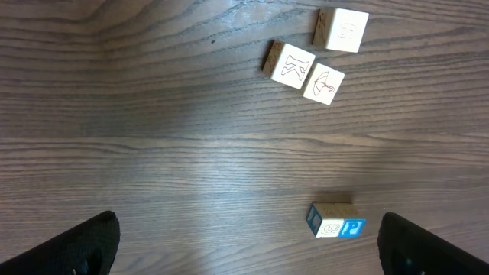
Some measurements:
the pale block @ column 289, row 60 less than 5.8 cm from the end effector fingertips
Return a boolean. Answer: False
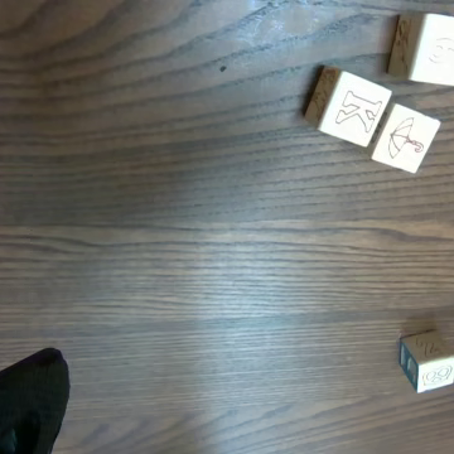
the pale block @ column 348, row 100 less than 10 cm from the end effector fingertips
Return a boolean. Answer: False
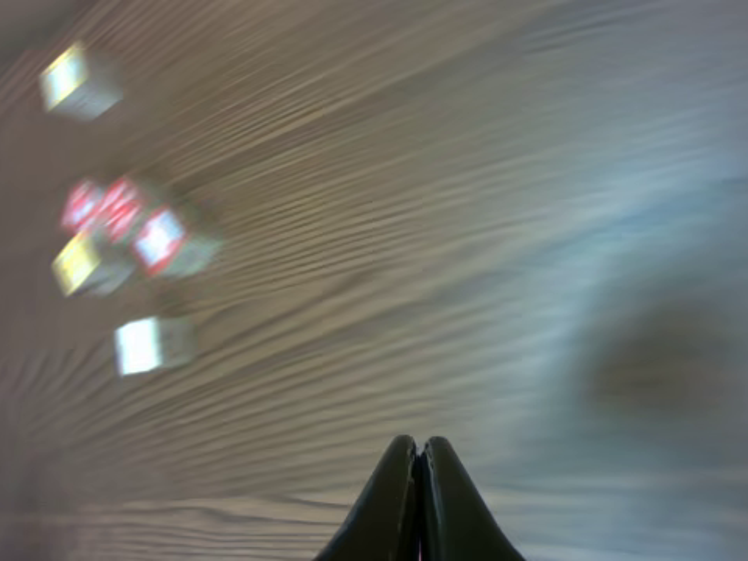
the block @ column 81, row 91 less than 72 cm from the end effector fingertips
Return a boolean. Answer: True
